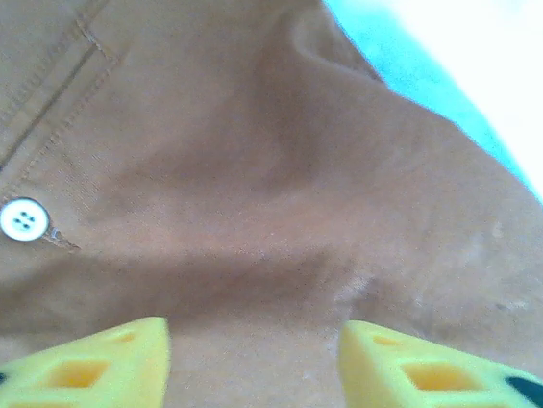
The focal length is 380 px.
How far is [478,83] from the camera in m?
0.208

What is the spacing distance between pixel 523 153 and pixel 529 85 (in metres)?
0.038

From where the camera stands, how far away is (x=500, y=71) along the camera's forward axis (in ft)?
0.694

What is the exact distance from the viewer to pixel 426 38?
0.197 m

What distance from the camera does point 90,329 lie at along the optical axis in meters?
0.145

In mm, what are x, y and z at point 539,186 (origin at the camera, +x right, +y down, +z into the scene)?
(157, -10, 228)

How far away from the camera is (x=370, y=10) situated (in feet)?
0.613

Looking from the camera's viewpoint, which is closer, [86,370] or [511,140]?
[86,370]

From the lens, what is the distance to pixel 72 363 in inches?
2.75

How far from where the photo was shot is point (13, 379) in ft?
0.199

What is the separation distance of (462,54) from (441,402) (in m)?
0.196

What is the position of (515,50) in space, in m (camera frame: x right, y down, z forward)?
(0.134, -0.084, 0.213)

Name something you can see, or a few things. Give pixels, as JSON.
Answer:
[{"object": "cloth", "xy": [238, 158]}, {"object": "white button", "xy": [23, 219]}]

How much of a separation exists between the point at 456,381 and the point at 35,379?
0.075 meters

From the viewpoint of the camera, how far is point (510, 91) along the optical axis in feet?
0.705

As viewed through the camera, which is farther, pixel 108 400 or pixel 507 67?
pixel 507 67

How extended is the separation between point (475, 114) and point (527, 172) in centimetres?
5.0
